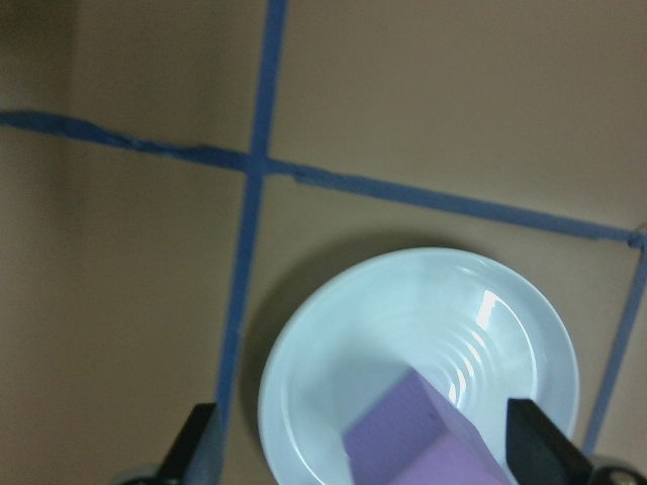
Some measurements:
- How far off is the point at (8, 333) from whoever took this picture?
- It's 25.9 cm away.
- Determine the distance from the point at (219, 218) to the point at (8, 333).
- Around 13.4 cm, point to point.
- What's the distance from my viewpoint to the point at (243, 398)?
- The point at (243, 398) sits about 28.2 cm away.
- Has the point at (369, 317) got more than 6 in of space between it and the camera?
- yes
